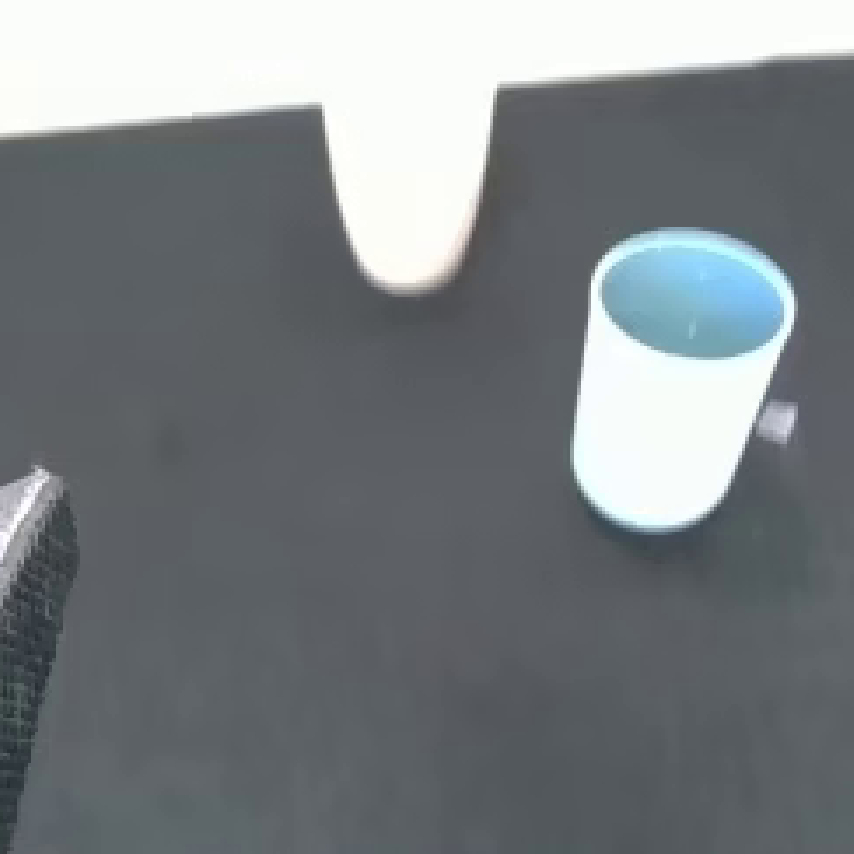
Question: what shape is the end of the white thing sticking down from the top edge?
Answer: Rounded, like a U

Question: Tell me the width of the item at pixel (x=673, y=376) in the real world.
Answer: roughly 6.5 cm

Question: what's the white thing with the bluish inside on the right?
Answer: It looks like a cup, seen from above at an angle.

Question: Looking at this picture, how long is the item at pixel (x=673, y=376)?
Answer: around 11.5 cm

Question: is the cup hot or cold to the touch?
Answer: I can't tell the cup's temperature from a photo.

